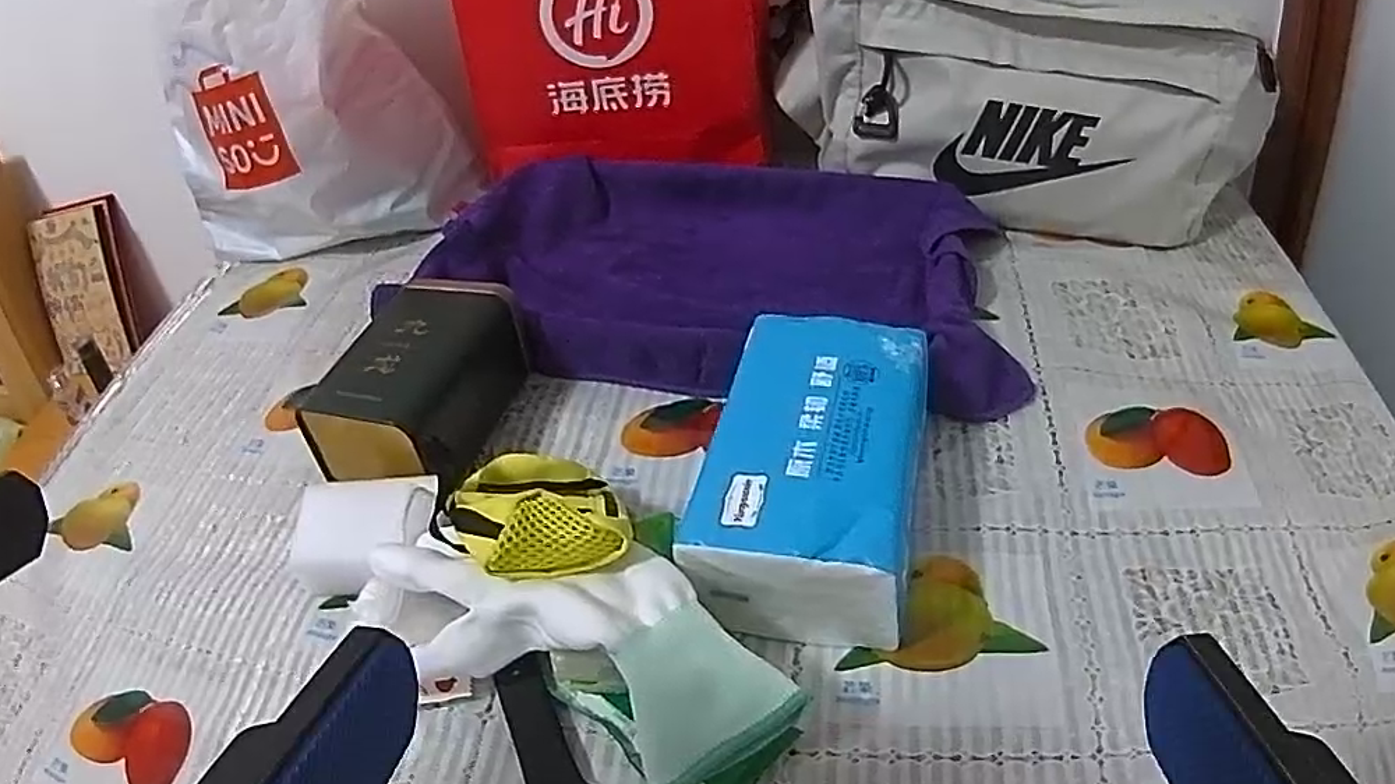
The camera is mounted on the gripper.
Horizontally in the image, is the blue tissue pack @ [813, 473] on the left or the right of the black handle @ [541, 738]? Right.
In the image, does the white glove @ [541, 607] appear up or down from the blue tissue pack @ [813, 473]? Down.
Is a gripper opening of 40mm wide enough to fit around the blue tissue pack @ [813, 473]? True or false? False.
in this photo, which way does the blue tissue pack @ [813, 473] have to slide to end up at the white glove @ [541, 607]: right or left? Left.
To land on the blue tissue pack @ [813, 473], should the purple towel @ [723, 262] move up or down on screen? Down.
